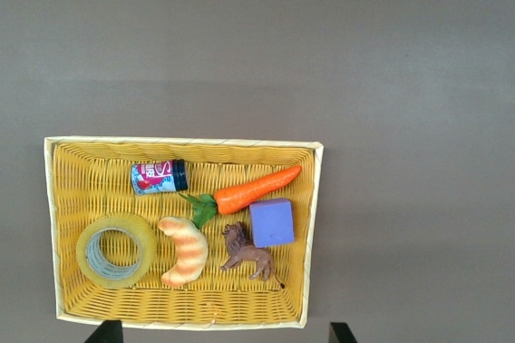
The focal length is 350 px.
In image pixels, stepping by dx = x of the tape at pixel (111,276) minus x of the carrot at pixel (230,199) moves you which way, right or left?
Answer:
Left
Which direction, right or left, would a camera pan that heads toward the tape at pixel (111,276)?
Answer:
Left
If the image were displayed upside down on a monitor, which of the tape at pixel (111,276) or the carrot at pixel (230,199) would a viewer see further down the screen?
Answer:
The carrot
